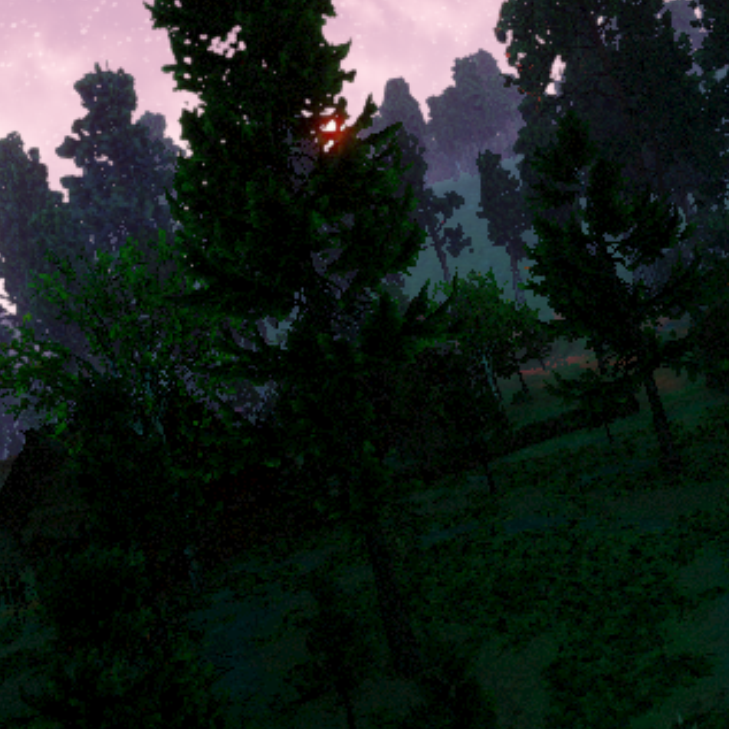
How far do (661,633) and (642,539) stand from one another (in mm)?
5625

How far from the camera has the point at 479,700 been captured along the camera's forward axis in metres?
12.5

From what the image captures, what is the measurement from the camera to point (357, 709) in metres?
20.0

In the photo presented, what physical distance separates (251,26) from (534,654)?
711 inches

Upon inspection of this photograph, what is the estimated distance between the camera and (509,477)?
3434 cm

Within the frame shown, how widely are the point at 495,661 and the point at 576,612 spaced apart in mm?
2865

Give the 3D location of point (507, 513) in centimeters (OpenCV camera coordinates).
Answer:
(561, 555, 2947)

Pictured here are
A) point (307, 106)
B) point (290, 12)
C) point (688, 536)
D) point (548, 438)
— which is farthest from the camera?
point (548, 438)

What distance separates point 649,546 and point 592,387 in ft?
18.7

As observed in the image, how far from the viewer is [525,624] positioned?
21.8 metres

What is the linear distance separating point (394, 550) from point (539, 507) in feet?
19.5

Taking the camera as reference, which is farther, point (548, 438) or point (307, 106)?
point (548, 438)

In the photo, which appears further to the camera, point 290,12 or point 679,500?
point 679,500

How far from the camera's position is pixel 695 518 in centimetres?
2460

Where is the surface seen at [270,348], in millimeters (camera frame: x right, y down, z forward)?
(-2735, -627, 22084)

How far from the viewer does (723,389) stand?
3791cm

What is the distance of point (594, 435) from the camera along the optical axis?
3874 centimetres

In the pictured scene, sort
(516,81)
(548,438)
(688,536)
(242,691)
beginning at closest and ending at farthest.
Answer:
1. (242,691)
2. (688,536)
3. (548,438)
4. (516,81)

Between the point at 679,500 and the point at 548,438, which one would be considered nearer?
the point at 679,500

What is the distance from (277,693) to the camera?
2131 centimetres

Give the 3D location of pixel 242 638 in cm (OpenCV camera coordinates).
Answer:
(-367, 818, 2446)

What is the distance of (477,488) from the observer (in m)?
34.3

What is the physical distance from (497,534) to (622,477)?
5.86 m
